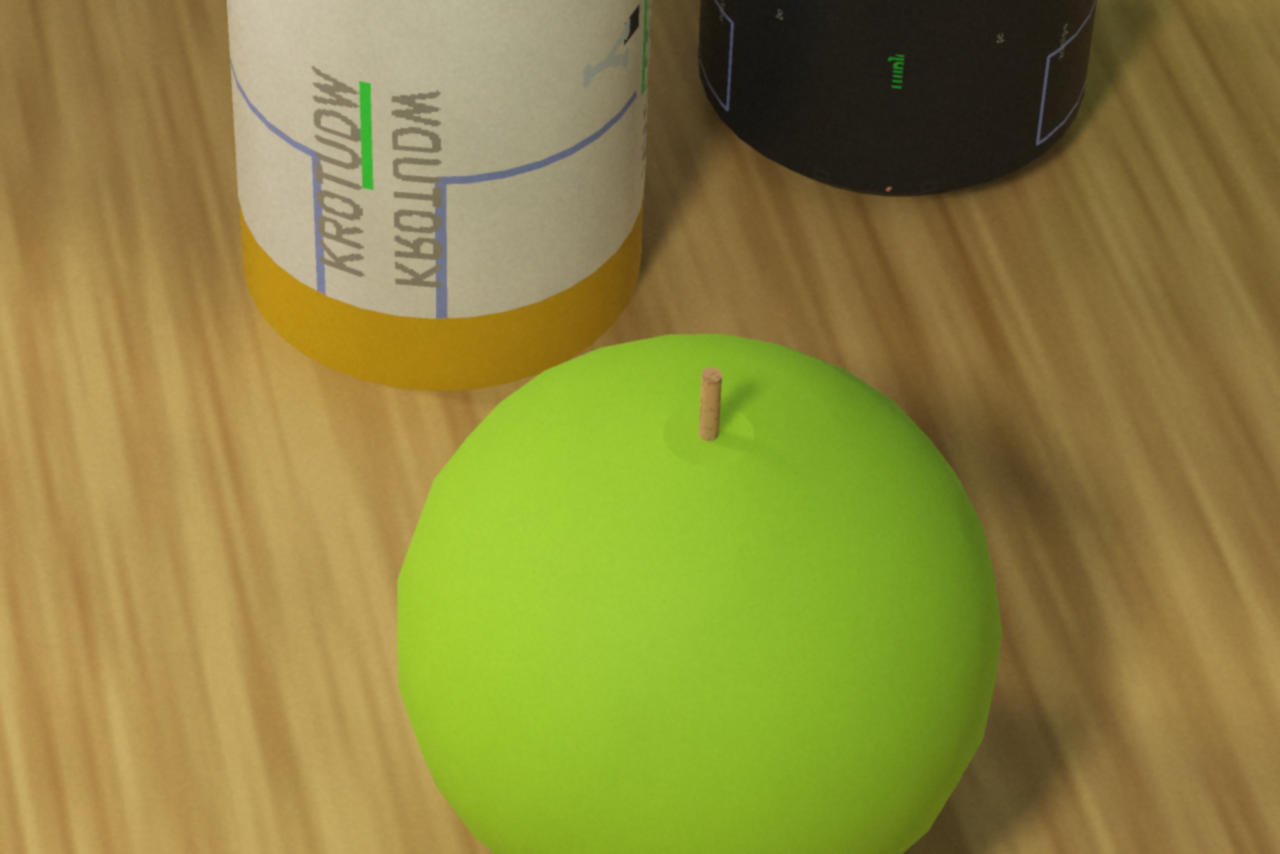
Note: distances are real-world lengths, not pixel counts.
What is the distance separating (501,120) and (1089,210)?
0.113 metres

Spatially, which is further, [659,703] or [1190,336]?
[1190,336]

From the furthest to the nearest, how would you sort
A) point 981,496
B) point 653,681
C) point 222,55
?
1. point 222,55
2. point 981,496
3. point 653,681

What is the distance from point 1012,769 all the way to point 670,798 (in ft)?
0.266

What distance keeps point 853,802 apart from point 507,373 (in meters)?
0.130

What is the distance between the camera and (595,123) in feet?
1.873

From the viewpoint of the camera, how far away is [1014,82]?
2.001ft

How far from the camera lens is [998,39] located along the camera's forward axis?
1.974ft

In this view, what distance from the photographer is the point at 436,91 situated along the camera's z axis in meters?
0.553

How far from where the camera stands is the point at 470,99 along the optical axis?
55.5 centimetres

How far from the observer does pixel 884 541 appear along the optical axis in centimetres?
48.5

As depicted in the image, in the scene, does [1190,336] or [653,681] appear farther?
[1190,336]

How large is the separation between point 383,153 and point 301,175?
1.7 centimetres

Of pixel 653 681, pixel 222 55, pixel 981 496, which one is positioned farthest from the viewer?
pixel 222 55

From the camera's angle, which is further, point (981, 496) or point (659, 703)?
point (981, 496)

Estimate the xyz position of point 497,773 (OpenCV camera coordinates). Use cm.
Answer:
(-1.7, 4.2, 48.9)

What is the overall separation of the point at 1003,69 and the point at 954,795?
0.124 meters

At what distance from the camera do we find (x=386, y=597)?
1.853 ft

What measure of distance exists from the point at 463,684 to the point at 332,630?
0.246 feet

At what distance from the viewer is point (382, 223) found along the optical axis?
1.876 feet

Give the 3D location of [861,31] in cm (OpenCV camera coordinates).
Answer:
(3.3, -5.9, 59.8)

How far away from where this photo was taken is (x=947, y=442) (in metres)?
0.590

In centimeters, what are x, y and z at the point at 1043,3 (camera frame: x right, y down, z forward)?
(6.1, -6.4, 60.2)
